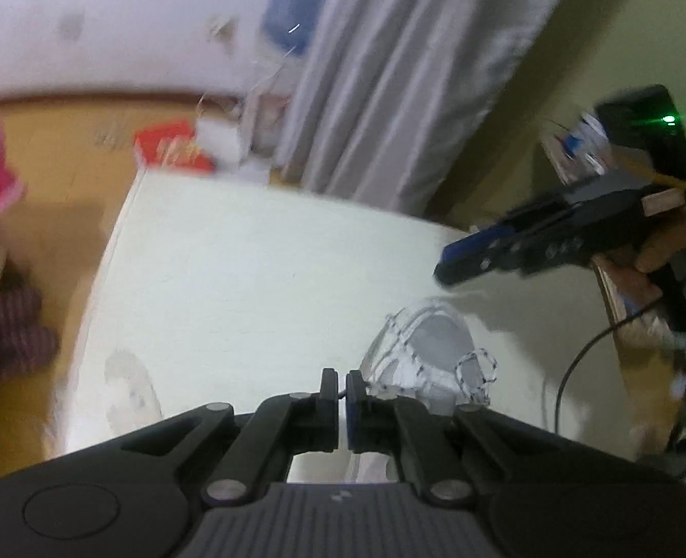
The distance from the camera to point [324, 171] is 100.2 centimeters.
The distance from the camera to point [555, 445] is 6.9 centimeters.
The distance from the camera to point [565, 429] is 32.2 centimeters.
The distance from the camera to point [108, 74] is 98.4 centimeters.
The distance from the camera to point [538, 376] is 34.3 centimeters.
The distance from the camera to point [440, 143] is 67.5 centimeters.
